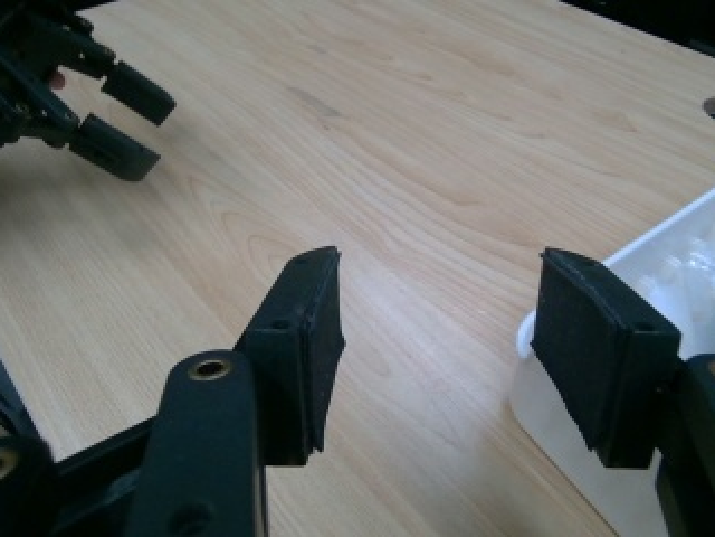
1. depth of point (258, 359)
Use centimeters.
It's 7.4 centimeters away.
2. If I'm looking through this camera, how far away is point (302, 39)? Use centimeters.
It's about 47.4 centimeters away.
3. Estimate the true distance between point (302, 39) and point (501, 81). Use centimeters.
Looks like 19.7 centimeters.
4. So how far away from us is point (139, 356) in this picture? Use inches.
Roughly 9.9 inches from the viewpoint.
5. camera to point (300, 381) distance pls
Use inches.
About 3.0 inches from the camera.
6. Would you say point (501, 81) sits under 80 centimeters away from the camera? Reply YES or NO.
YES
